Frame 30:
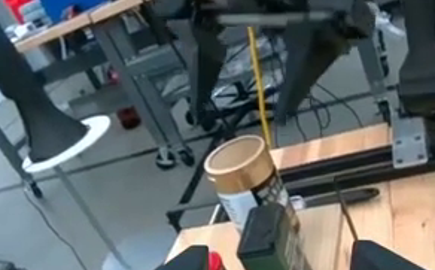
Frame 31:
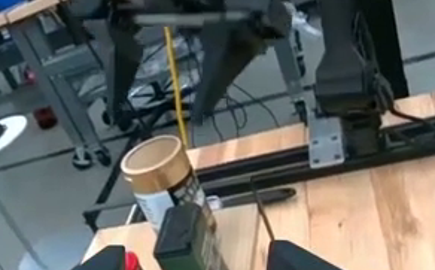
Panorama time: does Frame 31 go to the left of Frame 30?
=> no
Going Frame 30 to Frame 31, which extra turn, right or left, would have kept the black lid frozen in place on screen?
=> left
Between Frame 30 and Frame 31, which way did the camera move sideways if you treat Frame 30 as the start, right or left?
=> right
